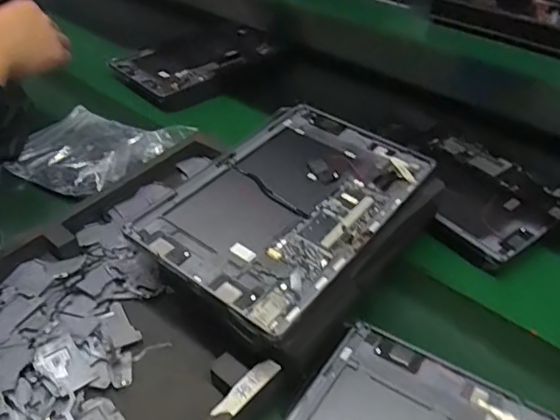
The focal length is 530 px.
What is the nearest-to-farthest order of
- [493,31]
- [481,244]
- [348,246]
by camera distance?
[348,246]
[481,244]
[493,31]

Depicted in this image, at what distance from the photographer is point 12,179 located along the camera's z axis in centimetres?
64.6

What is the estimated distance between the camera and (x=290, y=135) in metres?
0.545

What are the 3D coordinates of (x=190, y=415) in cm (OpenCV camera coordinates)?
(-6.6, 15.0, 38.4)

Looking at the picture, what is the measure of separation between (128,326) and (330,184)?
22.0cm

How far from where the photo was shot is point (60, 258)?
513 millimetres

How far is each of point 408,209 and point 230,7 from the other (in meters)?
1.108

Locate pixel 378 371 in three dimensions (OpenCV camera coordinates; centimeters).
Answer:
(7.8, 12.8, 41.7)

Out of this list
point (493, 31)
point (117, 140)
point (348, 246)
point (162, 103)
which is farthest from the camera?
point (493, 31)

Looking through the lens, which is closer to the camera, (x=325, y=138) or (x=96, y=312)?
(x=96, y=312)

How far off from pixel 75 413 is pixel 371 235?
0.269 metres

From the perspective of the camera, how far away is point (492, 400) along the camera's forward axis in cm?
39.4

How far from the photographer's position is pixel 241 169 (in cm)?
50.8

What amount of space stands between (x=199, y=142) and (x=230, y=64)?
0.263 meters

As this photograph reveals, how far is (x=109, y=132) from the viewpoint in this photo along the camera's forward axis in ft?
2.221

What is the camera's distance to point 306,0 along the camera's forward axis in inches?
50.31

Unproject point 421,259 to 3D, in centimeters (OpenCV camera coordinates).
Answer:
(14.1, 4.9, 52.3)

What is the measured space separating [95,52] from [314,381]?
697 millimetres

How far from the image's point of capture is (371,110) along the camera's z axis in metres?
1.050

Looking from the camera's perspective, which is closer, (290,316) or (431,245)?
(290,316)

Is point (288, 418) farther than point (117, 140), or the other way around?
point (117, 140)

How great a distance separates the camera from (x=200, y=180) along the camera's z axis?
485 millimetres

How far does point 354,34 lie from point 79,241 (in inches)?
41.22
